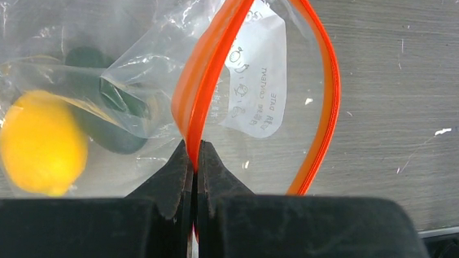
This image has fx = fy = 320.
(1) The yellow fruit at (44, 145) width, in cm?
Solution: 7.6 cm
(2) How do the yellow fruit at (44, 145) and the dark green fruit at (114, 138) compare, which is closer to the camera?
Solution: the yellow fruit
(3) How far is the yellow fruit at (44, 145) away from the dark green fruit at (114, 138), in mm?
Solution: 63 mm
